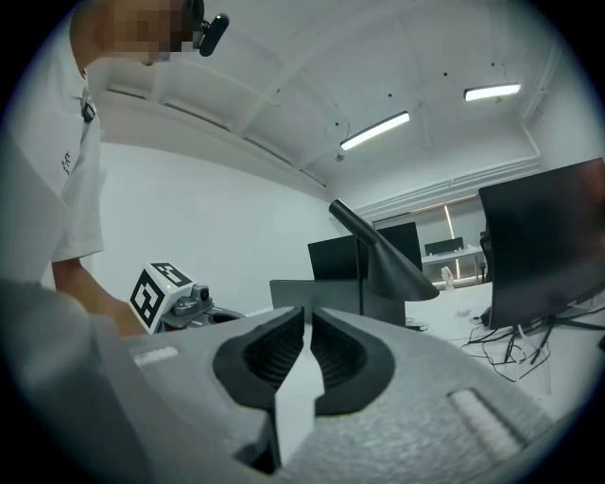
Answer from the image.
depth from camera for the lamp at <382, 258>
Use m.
approximately 0.27m
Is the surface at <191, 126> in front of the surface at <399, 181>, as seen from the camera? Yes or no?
yes
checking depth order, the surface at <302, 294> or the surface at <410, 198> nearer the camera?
the surface at <302, 294>
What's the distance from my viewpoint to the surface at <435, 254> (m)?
approximately 2.31m
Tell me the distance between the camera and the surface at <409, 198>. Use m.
approximately 2.49m
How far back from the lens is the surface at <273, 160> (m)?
approximately 2.57m
